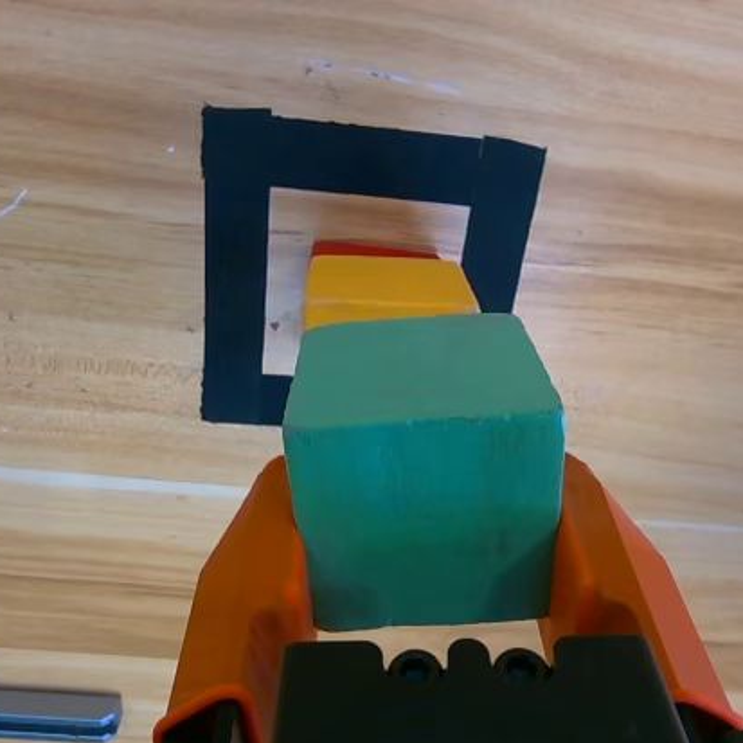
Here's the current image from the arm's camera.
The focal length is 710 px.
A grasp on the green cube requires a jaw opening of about 1.6 inches.
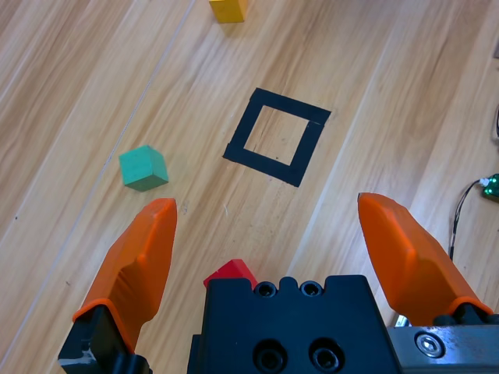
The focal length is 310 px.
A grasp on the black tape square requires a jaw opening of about 4.0 inches.
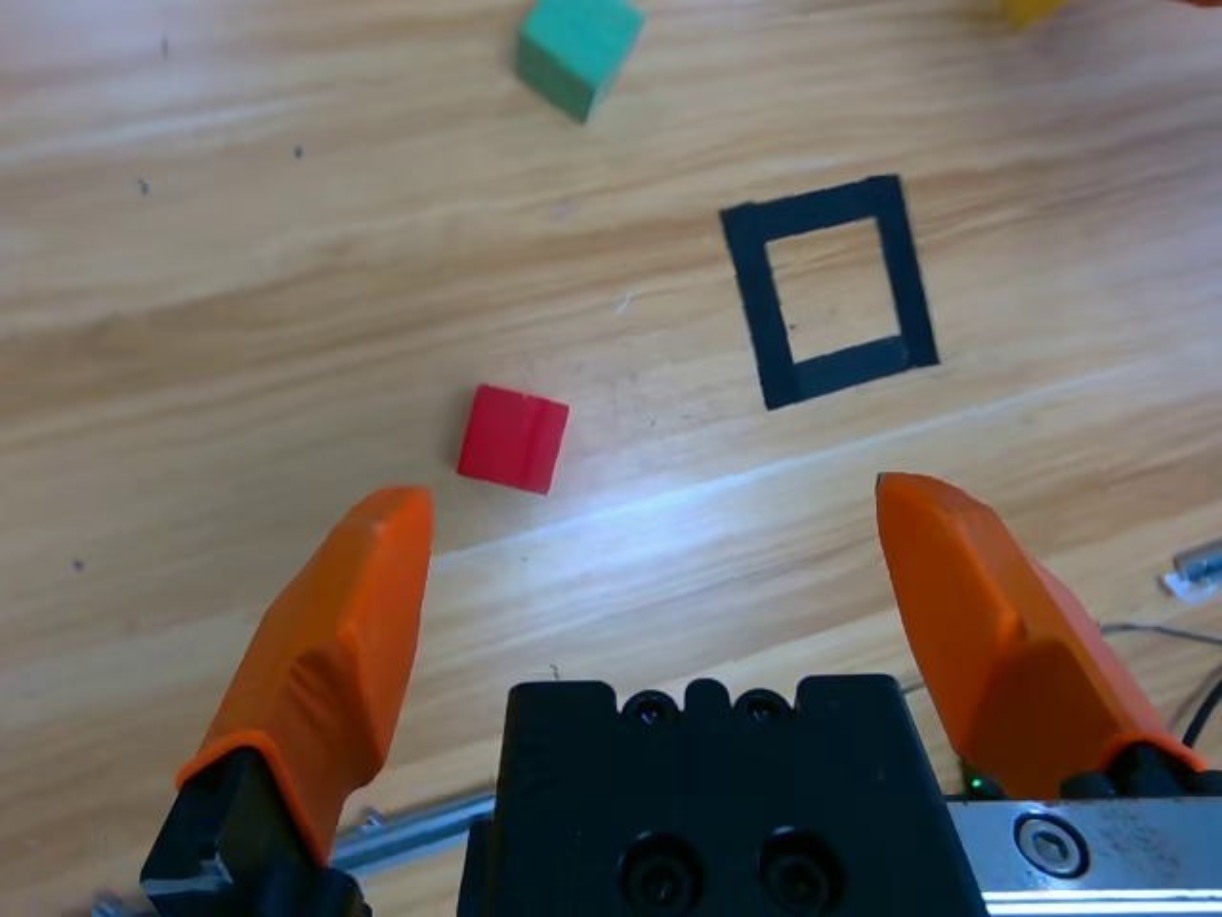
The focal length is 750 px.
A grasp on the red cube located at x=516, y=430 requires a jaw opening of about 1.5 inches.
